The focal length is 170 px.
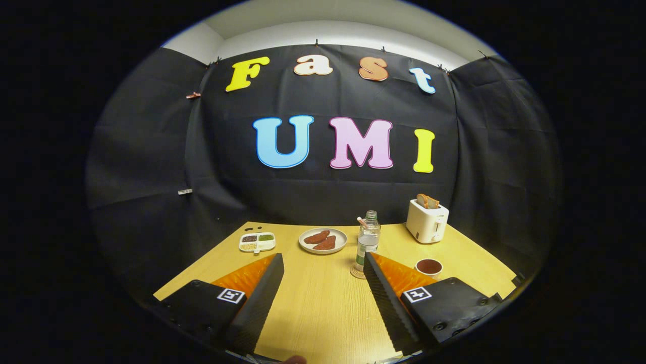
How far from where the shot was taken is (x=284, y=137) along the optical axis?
79.8 centimetres

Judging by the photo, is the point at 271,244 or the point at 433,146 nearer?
the point at 271,244

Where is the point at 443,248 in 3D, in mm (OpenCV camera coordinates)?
(481, 280, 513)

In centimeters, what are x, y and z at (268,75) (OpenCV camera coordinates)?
(-36.3, -78.9, 73.7)

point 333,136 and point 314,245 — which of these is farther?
point 333,136

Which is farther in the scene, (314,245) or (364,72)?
(364,72)

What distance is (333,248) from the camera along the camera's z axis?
1.993 feet

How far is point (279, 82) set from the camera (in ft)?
2.46

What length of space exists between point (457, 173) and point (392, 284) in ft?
4.34

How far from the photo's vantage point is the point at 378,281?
3.74 inches

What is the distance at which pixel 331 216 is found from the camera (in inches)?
34.68

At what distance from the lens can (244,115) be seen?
0.77m

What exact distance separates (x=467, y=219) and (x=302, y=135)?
52.89 inches

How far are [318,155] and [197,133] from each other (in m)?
0.79

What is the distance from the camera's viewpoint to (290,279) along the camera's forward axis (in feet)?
1.35

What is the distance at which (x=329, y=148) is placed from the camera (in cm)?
82.4

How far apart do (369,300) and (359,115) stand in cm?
93.0
